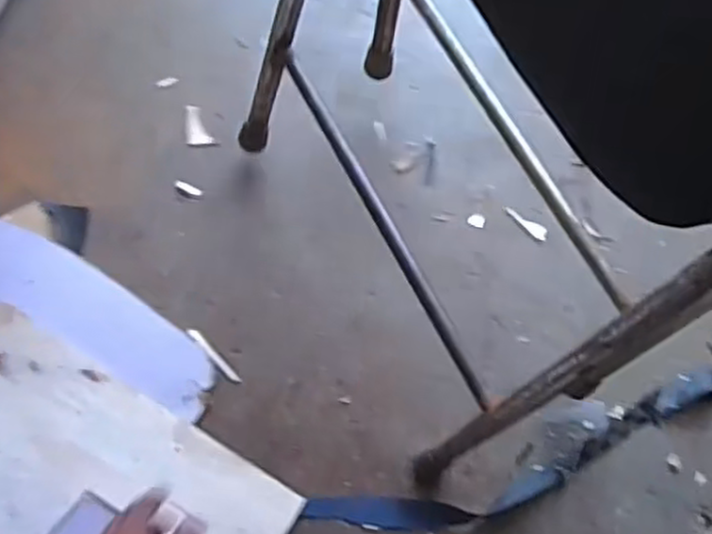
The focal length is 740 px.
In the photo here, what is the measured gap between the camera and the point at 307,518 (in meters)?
0.705

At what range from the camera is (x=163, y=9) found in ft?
3.115

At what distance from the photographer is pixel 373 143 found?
2.812 feet

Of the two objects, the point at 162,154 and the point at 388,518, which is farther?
the point at 162,154

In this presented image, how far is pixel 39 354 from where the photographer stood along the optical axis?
29.84 inches

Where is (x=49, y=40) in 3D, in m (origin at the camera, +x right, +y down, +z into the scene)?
(-0.374, -0.274, 0.921)

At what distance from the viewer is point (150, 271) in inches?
31.71

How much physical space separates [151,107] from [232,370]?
342mm

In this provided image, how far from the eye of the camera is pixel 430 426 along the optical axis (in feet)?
2.429

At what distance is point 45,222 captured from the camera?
0.848 meters

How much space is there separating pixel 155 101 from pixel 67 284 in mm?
252

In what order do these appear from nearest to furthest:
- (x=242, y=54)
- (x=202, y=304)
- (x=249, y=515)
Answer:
(x=249, y=515) → (x=202, y=304) → (x=242, y=54)

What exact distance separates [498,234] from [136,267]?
15.67 inches

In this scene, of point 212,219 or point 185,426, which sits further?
point 212,219

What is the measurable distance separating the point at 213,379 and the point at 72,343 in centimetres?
14.9

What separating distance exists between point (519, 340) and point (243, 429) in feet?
0.971

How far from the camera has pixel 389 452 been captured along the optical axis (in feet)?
2.403

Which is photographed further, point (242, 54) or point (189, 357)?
point (242, 54)

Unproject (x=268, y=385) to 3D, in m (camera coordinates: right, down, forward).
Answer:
(-0.090, 0.123, 0.761)

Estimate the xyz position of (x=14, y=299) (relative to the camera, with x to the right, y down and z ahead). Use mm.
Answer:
(-358, 35, 779)

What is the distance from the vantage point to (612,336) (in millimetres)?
452

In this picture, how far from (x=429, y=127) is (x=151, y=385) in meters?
0.428

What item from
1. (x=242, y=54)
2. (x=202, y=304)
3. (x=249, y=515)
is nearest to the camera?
(x=249, y=515)
